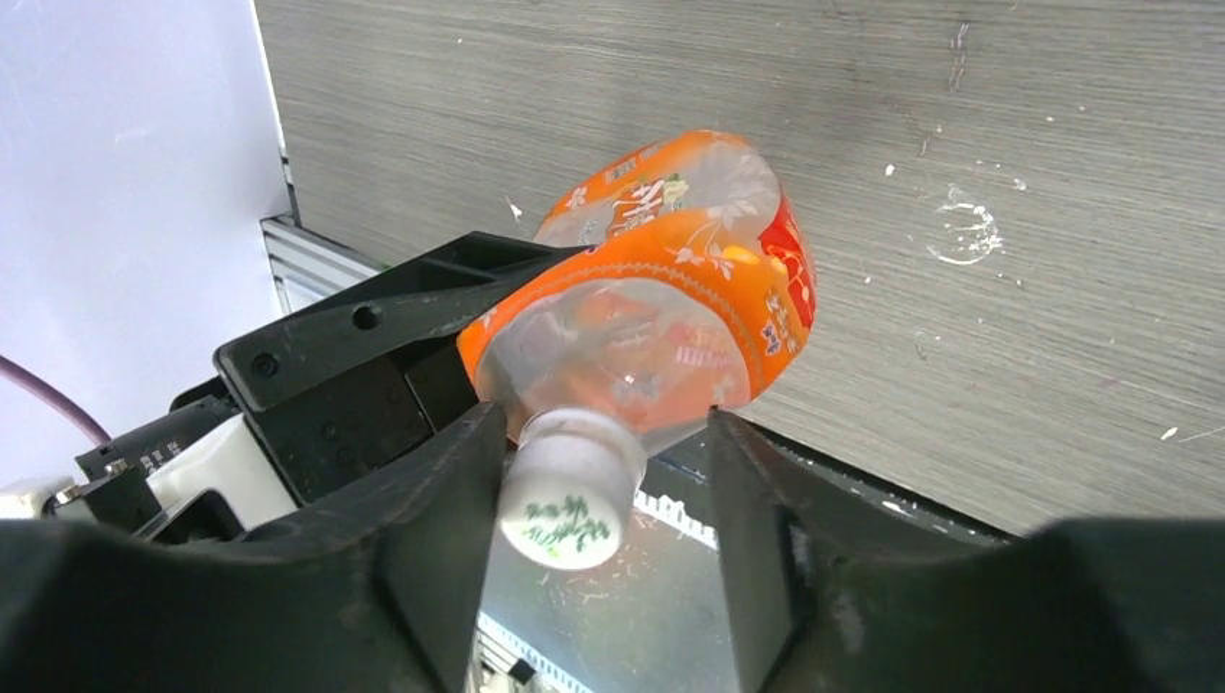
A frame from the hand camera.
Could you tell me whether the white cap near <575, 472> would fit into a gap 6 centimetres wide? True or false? true
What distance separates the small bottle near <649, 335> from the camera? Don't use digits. seventeen centimetres
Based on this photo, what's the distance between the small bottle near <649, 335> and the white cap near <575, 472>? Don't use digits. five centimetres
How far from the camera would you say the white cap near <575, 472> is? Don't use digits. thirteen centimetres
